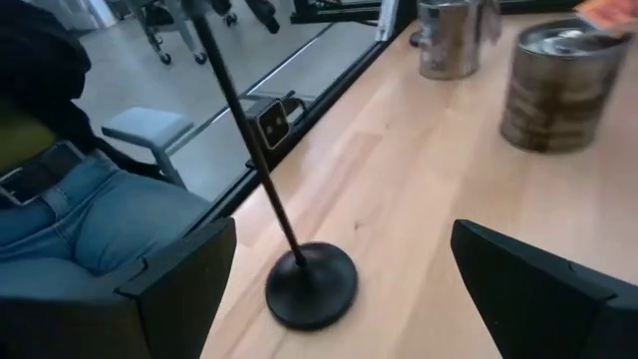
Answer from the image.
**Question:** Say whether the arm needs to shift left or right to align with the tin can at (568, 60).
**Answer:** right

**Question:** I need the approach-axis distance from the fingertips to the tin can at (568, 60). (Unit: centimetres) Just the number.
**Answer:** 15

**Question:** fingers to the orange tag at (605, 20) how far
(Unit: centimetres) Just the number.
**Answer:** 29

**Question:** State the up/down offset of the tin can at (568, 60) from the gripper's pointing line in the gripper frame. (Unit: centimetres) Just the number. Use signs: + is up.
**Answer:** 5

